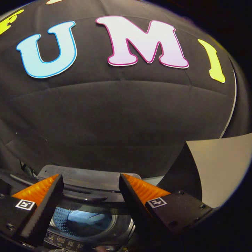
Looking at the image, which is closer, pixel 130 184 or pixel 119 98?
pixel 130 184

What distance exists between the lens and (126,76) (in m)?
0.413

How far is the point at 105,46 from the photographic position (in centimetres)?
33.5

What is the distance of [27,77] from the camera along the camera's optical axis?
35.1 centimetres

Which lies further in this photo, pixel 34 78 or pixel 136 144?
pixel 136 144

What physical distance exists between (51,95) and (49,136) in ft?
0.974

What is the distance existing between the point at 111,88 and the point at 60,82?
225 millimetres

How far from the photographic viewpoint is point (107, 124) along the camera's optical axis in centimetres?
53.3

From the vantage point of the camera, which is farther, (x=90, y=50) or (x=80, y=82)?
(x=80, y=82)

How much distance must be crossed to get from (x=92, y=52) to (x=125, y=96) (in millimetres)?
242

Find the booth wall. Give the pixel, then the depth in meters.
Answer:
[88,115], 0.503 meters

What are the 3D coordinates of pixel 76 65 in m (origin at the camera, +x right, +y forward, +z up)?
(-0.175, 0.368, 0.285)

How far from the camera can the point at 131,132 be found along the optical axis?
56.0 cm

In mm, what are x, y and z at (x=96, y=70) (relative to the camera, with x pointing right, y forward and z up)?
(-97, 391, 253)

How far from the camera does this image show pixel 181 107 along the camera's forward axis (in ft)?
1.608

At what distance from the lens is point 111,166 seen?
2.376 feet

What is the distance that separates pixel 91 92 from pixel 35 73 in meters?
0.296

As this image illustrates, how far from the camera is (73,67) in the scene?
1.218 ft
